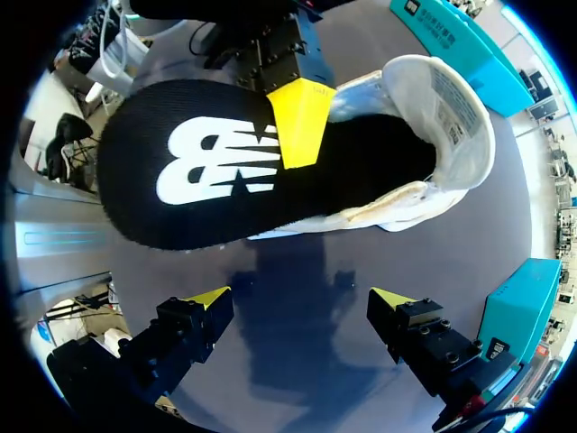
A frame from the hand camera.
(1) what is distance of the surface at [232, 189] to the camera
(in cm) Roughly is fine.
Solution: 6 centimeters
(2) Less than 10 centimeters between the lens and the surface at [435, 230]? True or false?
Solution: false
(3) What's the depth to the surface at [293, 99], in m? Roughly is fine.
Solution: 0.06 meters
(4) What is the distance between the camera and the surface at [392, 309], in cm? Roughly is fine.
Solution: 8 centimeters
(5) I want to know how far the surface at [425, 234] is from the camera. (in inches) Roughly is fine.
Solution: 8 inches
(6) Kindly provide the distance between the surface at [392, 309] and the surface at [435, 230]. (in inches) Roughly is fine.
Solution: 7 inches
